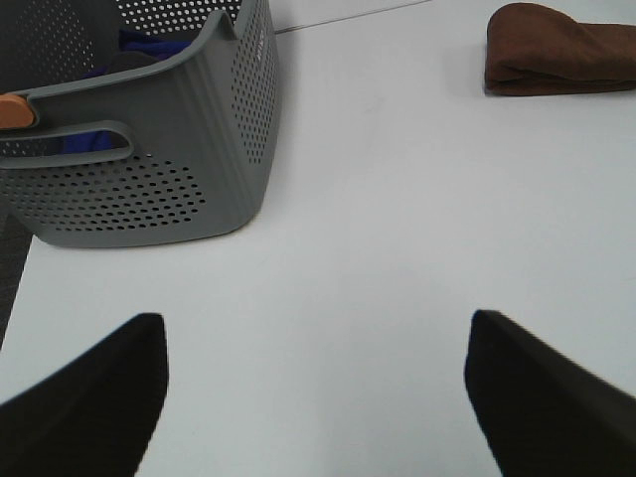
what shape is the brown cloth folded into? It's folded into a roughly rectangular bundle.
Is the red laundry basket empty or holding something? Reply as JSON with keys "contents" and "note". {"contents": "dark blue fabric", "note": "the basket is grey, not red"}
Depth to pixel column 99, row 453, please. Approximately 3.4 inches
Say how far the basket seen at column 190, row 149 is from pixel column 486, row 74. Approximately 13.4 inches
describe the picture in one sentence A white tabletop with a grey perforated basket holding dark blue fabric at the upper left, a folded brown cloth at the upper right, and two dark gripper fingers at the bottom.
